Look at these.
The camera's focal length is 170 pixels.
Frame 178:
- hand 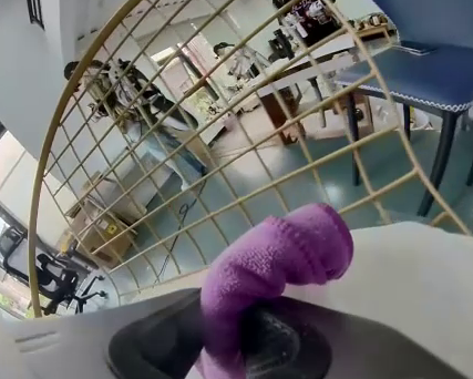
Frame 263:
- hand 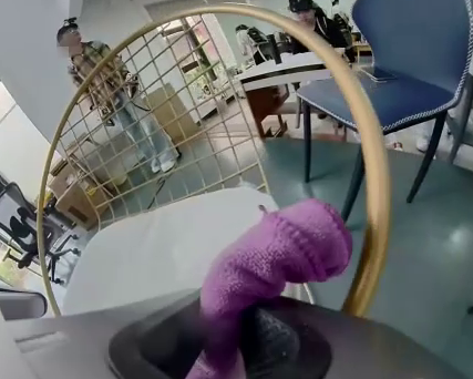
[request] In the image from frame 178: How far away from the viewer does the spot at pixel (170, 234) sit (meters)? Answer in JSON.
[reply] {"value_m": 1.21}
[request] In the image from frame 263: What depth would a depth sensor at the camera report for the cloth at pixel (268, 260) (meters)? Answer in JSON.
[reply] {"value_m": 0.07}
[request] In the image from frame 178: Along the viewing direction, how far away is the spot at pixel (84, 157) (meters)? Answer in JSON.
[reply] {"value_m": 1.76}
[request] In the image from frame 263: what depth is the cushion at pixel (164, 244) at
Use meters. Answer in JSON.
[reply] {"value_m": 0.23}
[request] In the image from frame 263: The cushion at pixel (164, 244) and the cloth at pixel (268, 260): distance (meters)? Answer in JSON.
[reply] {"value_m": 0.21}
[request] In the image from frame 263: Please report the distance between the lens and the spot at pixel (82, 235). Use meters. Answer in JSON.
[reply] {"value_m": 1.46}
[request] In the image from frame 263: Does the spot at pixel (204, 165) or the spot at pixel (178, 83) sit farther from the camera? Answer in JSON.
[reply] {"value": "spot at pixel (178, 83)"}
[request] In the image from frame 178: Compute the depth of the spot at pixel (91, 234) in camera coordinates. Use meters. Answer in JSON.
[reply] {"value_m": 1.29}
